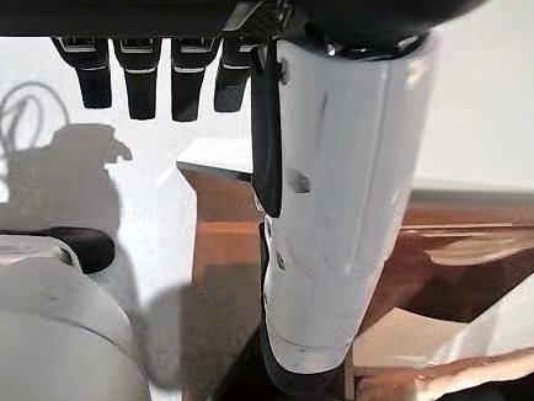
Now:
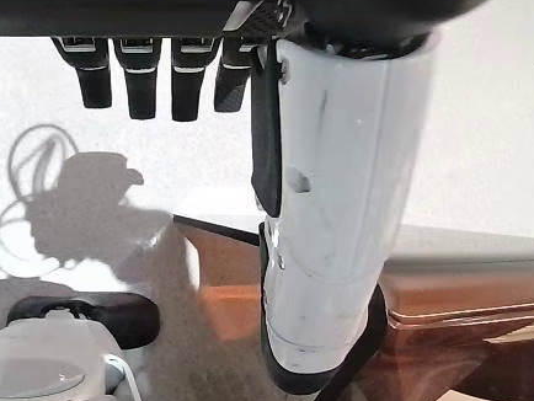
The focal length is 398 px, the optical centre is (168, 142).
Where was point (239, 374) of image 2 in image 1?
[226, 292]
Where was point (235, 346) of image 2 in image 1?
[224, 270]
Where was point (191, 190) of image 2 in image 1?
[192, 139]
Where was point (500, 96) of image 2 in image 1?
[477, 62]
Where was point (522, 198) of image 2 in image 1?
[483, 155]
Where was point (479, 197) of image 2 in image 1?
[445, 153]
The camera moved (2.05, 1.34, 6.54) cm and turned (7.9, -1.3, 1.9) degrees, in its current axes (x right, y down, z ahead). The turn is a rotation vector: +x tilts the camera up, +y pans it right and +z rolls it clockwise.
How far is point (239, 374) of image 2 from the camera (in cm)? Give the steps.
Match in image 1: (226, 292)
Lens distortion: small
Without the rotation = (226, 292) rotated by (-7.9, 1.3, -1.9) degrees = (246, 357)
Parallax in y = 357 - 374 = -17 px
Pixels from centre = 357 - 142 = 215 px
Depth = (focal length * move down - pixels from centre * move ahead) / parallax = (398 * 1.34 - 215 * 6.54) / (-17) = (533.32 - 1406.1) / (-17) = -872.78 / (-17) = 51.3 cm
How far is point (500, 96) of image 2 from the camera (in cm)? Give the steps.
Match in image 1: (477, 62)
Lens distortion: small
Without the rotation = (477, 62) rotated by (-7.9, 1.3, -1.9) degrees = (483, 107)
Parallax in x = 483 - 500 = -17 px
Pixels from centre = 483 - 168 = 315 px
Depth = (focal length * move right - pixels from centre * move ahead) / parallax = (398 * 2.05 - 315 * 6.54) / (-17) = (815.9 - 2060.1) / (-17) = -1244.2 / (-17) = 73.2 cm
